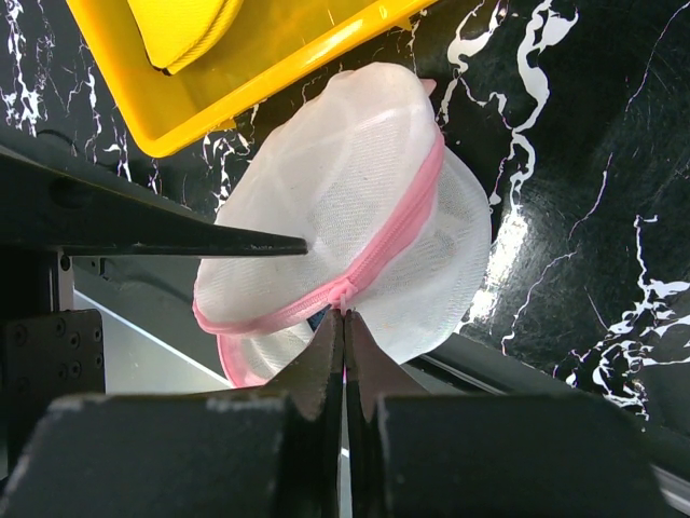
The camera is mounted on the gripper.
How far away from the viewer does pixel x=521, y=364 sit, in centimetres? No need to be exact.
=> Roughly 30 cm.
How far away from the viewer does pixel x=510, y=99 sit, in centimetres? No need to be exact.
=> Roughly 25 cm.
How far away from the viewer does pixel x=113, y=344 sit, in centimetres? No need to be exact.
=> Roughly 50 cm.
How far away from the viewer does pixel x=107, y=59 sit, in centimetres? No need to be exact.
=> Roughly 28 cm.
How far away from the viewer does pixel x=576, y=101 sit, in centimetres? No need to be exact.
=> Roughly 23 cm.
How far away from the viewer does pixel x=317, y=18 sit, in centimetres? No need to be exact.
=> Roughly 28 cm.
